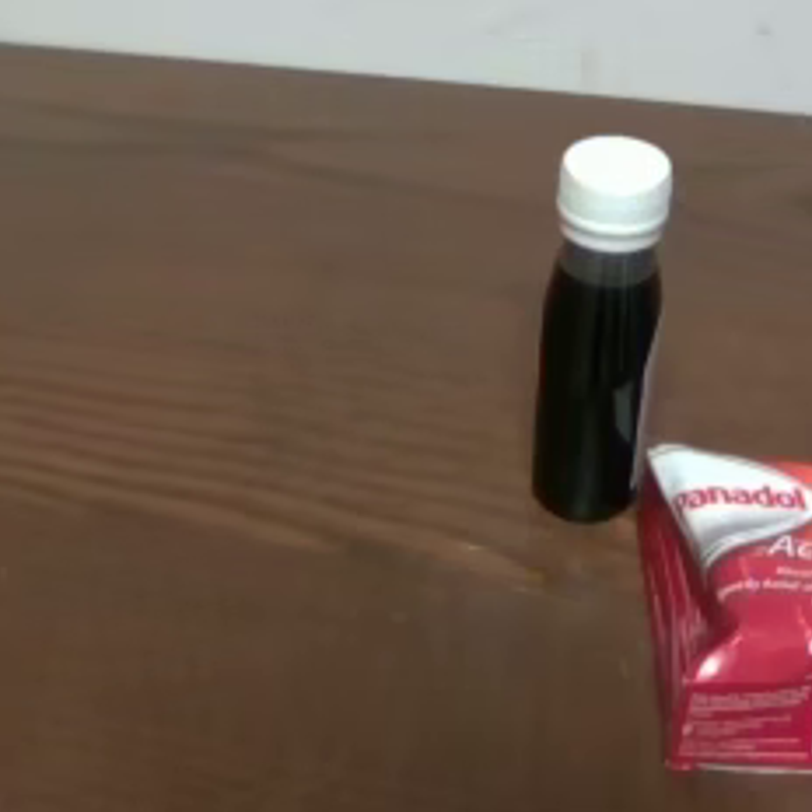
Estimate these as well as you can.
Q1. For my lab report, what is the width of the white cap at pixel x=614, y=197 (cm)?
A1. 2.9cm.

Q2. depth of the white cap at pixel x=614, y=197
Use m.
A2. 0.296m.

